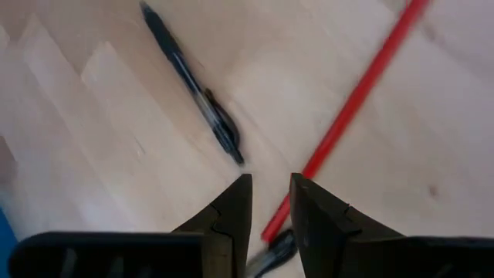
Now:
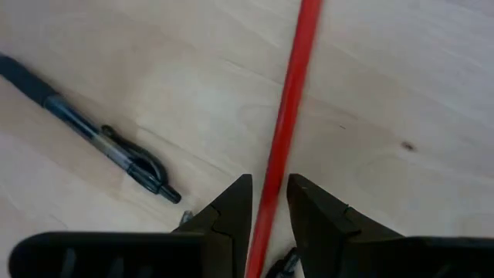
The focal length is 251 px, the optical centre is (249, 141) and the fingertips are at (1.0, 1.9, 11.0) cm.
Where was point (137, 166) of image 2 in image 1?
[221, 127]
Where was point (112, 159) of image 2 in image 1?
[204, 115]
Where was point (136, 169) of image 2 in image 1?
[220, 129]
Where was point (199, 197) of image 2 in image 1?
[256, 165]
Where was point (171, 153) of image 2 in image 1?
[248, 126]
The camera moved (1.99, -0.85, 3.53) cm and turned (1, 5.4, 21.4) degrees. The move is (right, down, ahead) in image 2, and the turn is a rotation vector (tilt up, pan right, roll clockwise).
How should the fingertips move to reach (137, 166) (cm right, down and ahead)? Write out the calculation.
In image 1: (221, 127)
Lens distortion: small
With the camera's turn undone = (221, 127) rotated by (-1, -5.4, -21.4) degrees = (195, 147)
Shift in x = 195 - 137 = 58 px
Pixels from centre = 195 - 249 = -54 px
Depth = (focal length · move right - pixels from centre · move ahead) / shift = (251 · 1.99 - (-54) · 3.53) / 58 = (499.49 - (-190.62)) / 58 = 690.11 / 58 = 11.9 cm
Right of the camera = (x - centre x) · depth / focal length = (137 - 249) · 11.9 / 251 = -5.3 cm
Down from the camera = (y - centre y) · depth / focal length = (166 - 141) · 11.9 / 251 = 1.2 cm
Offset = (right, down, depth) - fingertips = (-5.3, 1.2, 11.9) - (1.0, 1.9, 11.0) = (-6.3, -0.7, 0.9) cm
Between the fingers? no
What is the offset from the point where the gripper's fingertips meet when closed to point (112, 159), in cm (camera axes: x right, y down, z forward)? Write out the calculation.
In image 1: (204, 115)
Lens distortion: small
With the camera's turn undone = (204, 115) rotated by (-1, -5.4, -21.4) degrees = (174, 142)
Shift in x = 174 - 112 = 62 px
Pixels from centre = 174 - 249 = -75 px
Depth = (focal length · move right - pixels from centre · move ahead) / shift = (251 · 1.99 - (-75) · 3.53) / 62 = (499.49 - (-264.75)) / 62 = 764.24 / 62 = 12.3 cm
Right of the camera = (x - centre x) · depth / focal length = (112 - 249) · 12.3 / 251 = -6.7 cm
Down from the camera = (y - centre y) · depth / focal length = (159 - 141) · 12.3 / 251 = 0.9 cm
Offset = (right, down, depth) - fingertips = (-6.7, 0.9, 12.3) - (1.0, 1.9, 11.0) = (-7.7, -1.0, 1.3) cm
Between the fingers? no
